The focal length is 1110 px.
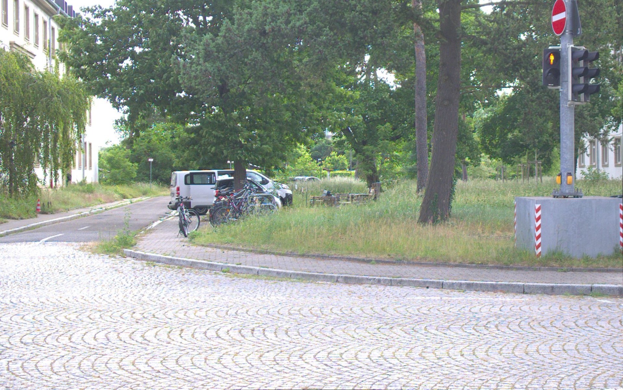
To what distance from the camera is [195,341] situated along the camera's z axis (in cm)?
1013

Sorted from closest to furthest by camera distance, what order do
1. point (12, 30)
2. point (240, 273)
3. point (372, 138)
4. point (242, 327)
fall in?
1. point (242, 327)
2. point (240, 273)
3. point (12, 30)
4. point (372, 138)

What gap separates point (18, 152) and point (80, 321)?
37.7 metres

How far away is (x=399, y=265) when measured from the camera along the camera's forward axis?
18.3m

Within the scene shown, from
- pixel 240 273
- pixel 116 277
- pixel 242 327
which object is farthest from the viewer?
pixel 240 273

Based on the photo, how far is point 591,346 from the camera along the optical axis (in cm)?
975

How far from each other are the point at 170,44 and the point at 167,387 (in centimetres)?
2803

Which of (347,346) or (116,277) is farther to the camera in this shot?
(116,277)

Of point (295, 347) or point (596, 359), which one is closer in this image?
point (596, 359)

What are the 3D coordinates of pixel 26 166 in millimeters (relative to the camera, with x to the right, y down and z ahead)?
(-11865, -1000, 46579)

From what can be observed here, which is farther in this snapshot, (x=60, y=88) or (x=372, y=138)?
(x=372, y=138)

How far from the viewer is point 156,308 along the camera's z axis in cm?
1268

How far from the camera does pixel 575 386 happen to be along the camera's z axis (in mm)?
8171

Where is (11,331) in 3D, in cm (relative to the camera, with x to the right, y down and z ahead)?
(-289, 135, 1079)

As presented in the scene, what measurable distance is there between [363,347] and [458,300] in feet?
13.4

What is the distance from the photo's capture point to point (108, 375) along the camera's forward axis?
855 cm

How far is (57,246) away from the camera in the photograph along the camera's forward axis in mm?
25147

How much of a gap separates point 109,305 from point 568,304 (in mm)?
5490

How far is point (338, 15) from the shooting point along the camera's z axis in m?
22.2

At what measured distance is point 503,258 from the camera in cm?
1745

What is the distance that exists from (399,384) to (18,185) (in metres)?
42.4

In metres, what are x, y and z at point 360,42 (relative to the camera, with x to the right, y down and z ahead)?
(0.98, -2.80, 21.20)

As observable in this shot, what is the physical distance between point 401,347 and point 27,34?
5318cm
